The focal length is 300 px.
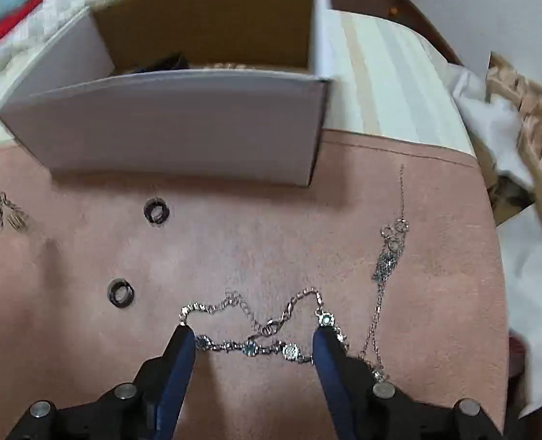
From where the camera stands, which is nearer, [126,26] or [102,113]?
[102,113]

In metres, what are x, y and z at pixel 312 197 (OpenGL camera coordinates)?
(0.022, 0.012, -0.159)

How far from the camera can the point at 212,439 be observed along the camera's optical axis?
0.104m

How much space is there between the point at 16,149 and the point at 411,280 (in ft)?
1.023

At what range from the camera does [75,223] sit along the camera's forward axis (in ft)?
0.500

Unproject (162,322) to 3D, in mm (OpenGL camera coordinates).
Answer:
(-51, -47, -128)

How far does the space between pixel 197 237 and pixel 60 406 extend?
11.9 centimetres

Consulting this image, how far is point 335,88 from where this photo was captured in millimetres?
204

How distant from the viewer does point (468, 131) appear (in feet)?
1.811

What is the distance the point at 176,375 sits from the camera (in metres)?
0.081

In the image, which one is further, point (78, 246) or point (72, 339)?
point (78, 246)

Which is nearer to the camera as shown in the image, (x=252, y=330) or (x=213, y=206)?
(x=252, y=330)

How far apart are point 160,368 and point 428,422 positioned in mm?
80

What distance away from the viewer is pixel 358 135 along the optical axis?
0.596ft

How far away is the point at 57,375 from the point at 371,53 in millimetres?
332

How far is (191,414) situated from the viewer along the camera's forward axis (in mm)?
109

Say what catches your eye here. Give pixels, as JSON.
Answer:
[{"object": "gemmed bracelet", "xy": [255, 345]}, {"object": "thin necklace", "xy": [389, 256]}]

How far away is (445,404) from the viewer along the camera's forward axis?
109mm
